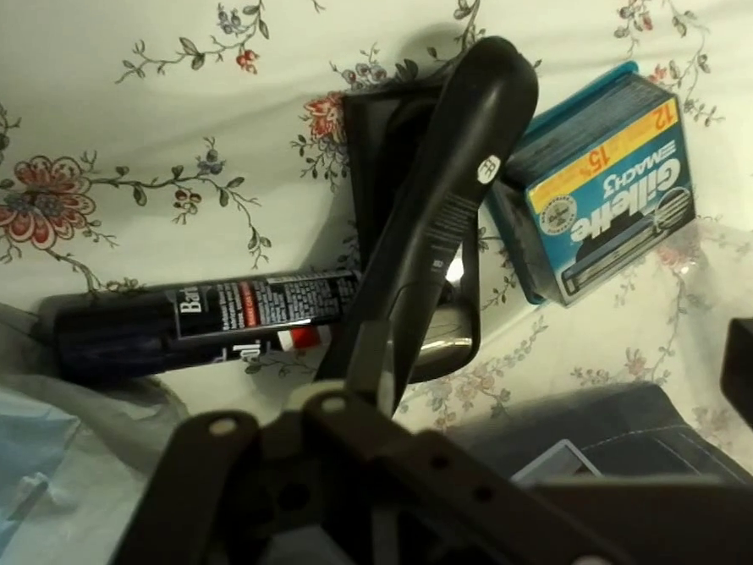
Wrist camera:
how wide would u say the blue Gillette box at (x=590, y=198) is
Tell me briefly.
Around 4.0 in, I'd say.
